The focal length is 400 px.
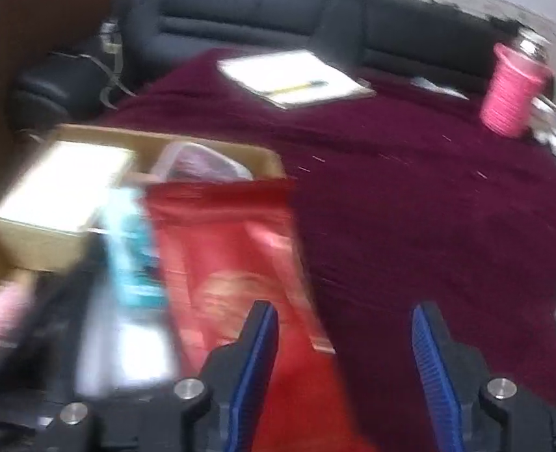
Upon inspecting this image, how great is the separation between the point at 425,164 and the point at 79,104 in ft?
3.652

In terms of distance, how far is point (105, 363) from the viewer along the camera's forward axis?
0.596ft

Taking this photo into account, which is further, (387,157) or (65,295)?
(387,157)

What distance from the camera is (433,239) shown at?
13.65 inches

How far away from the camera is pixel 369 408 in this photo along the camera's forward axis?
0.213m

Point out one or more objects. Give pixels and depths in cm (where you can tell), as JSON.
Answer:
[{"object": "teal pack", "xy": [130, 257], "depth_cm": 19.9}, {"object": "maroon cloth", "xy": [445, 211], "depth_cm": 38.3}, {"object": "cream carton", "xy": [62, 185], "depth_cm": 24.8}, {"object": "dark pen", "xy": [16, 354]}, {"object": "red foil packet", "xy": [244, 289], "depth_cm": 18.0}, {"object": "pencil", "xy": [292, 88], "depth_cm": 57.0}]

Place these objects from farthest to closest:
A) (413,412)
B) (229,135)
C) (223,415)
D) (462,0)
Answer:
(462,0) > (229,135) > (413,412) > (223,415)

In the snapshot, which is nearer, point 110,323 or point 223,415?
point 223,415

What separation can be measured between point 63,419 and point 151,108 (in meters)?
0.441

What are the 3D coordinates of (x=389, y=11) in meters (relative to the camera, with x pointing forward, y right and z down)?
(1.347, 0.406, -0.834)

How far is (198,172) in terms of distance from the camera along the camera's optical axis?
0.309 metres

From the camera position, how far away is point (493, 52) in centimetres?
137.2

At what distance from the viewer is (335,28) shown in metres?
1.357

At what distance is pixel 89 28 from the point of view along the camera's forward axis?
138.2cm

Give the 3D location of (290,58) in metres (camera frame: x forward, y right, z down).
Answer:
(0.664, 0.015, -0.294)

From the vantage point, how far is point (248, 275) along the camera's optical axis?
0.610 ft

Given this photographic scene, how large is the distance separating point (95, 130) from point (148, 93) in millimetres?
189

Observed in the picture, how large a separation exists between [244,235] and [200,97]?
0.358 metres
